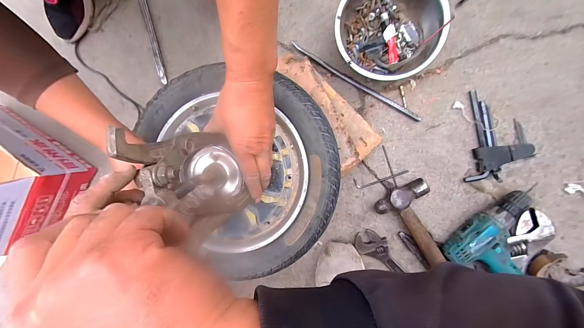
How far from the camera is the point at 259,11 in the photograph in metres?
0.228

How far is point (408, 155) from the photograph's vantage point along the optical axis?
1.709 feet

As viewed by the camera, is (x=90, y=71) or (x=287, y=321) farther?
(x=90, y=71)

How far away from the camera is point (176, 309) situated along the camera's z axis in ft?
0.373

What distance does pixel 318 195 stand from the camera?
386mm

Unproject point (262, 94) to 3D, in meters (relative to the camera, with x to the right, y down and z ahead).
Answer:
(-0.033, -0.078, 0.280)

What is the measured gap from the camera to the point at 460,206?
20.34 inches

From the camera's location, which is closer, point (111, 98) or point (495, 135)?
point (495, 135)

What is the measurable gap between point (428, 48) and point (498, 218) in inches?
13.26

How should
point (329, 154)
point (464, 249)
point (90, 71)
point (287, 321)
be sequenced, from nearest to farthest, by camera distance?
point (287, 321)
point (329, 154)
point (464, 249)
point (90, 71)

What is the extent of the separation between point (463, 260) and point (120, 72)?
84.5cm

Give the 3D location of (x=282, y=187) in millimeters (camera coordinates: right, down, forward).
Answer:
(-14, 35, 381)

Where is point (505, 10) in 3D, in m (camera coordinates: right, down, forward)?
(0.406, -0.292, 0.479)

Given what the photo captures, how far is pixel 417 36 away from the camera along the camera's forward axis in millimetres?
481

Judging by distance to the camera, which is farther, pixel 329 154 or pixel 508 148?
pixel 508 148

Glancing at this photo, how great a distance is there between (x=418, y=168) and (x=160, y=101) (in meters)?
0.502

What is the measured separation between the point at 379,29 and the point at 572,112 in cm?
39.6

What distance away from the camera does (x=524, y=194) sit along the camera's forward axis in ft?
1.513

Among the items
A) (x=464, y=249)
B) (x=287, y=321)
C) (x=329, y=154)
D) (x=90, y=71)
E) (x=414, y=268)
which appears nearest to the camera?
(x=287, y=321)

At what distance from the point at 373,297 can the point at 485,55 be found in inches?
22.11

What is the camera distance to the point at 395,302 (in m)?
0.128

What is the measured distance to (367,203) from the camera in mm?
537

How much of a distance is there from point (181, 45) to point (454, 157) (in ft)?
2.113
